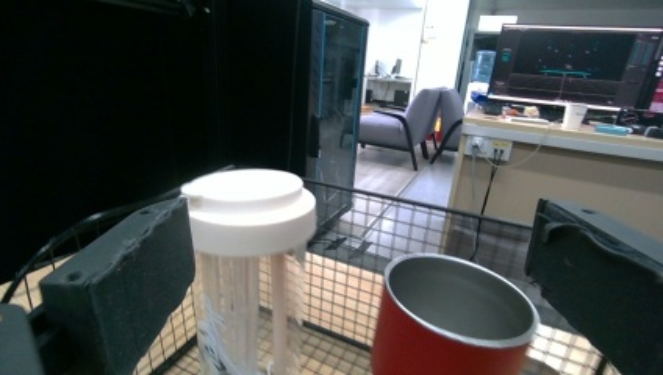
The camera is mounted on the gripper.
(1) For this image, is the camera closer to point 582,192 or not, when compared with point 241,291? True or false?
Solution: false
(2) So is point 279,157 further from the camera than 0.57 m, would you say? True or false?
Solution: true
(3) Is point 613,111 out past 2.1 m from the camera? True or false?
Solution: false
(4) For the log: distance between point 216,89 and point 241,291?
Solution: 1.29 m
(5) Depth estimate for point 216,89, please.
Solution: 1.34 m
